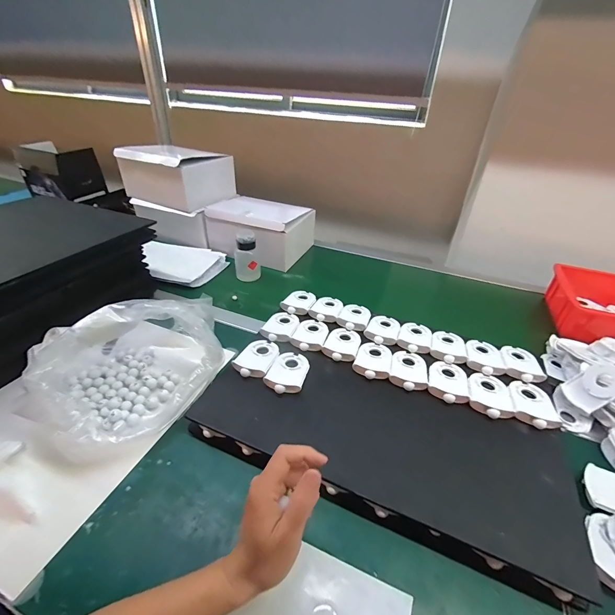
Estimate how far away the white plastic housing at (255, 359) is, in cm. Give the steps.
Edges: (241, 375), (274, 343)
Real size ≈ 7.9 cm
Apparent size = √((274 − 241)² + (375 − 343)²) = 46 px
Focal length ≈ 320 px
Depth = focal length × real size / apparent size = 320 × 7.9 / 46 = 55.0 cm
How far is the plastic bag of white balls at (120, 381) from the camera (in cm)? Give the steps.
Edges: (17, 414), (214, 331)
Real size ≈ 32.3 cm
Apparent size = √((214 − 17)² + (414 − 331)²) = 214 px
Depth = focal length × real size / apparent size = 320 × 32.3 / 214 = 48.3 cm
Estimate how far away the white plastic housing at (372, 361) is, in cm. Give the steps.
Edges: (352, 363), (391, 363)
Real size ≈ 6.6 cm
Apparent size = 391 − 352 = 39 px
Depth = focal length × real size / apparent size = 320 × 6.6 / 39 = 54.2 cm
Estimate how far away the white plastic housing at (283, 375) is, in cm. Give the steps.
Edges: (263, 376), (306, 376)
Real size ≈ 6.9 cm
Apparent size = 306 − 263 = 43 px
Depth = focal length × real size / apparent size = 320 × 6.9 / 43 = 51.3 cm
